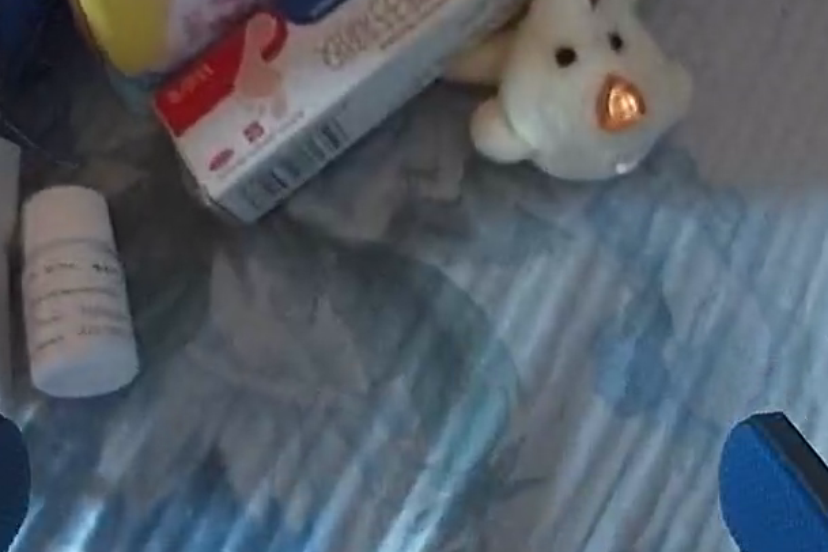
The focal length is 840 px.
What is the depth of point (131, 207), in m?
0.226
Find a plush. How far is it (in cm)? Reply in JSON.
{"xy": [592, 89], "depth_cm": 20.2}
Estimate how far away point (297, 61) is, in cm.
20.6
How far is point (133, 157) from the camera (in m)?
0.235
